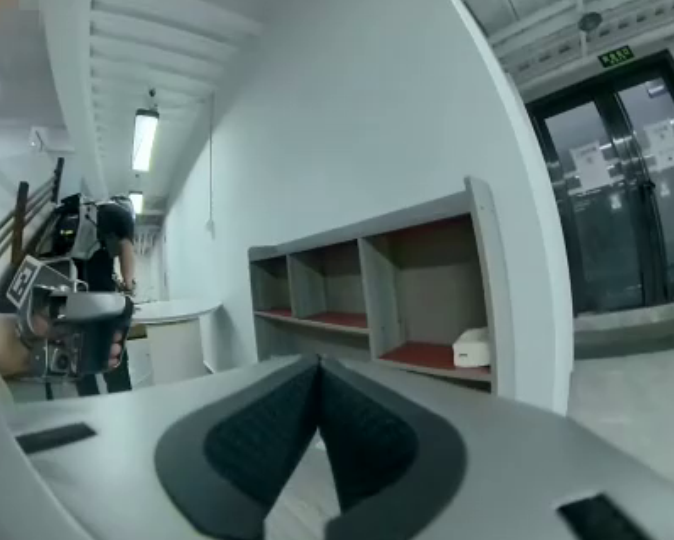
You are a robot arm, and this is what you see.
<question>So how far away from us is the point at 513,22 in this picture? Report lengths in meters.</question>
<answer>1.110 m</answer>
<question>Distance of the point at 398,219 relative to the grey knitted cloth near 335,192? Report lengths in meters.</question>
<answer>no grey knitted cloth in view</answer>
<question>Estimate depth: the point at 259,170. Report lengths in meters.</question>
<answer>1.164 m</answer>
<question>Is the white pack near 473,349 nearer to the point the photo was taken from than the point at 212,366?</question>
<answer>yes</answer>
